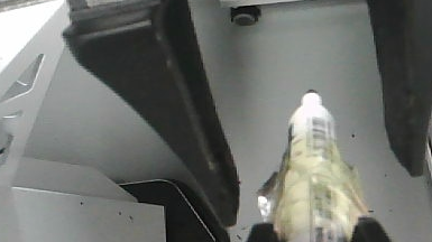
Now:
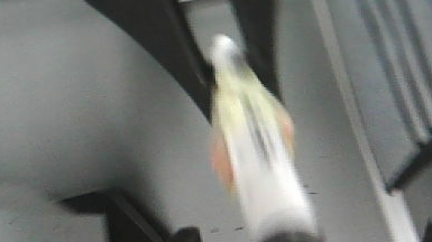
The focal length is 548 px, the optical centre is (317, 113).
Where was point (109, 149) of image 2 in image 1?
hidden
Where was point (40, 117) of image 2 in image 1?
[115, 103]
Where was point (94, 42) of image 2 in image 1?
hidden
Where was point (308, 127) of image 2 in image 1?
[371, 143]
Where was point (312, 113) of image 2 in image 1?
[377, 130]
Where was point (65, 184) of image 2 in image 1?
[130, 171]
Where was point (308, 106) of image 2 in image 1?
[373, 123]
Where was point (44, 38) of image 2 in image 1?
hidden
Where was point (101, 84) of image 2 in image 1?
hidden
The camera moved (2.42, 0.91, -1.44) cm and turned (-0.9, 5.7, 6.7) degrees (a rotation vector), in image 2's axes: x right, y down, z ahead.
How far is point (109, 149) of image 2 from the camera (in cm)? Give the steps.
Same point in image 1: hidden, so can't triangulate
Depth by eye ≈ 111.3 cm
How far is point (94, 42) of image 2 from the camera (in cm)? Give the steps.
Same point in image 1: hidden, so can't triangulate
Depth by eye ≈ 119.8 cm
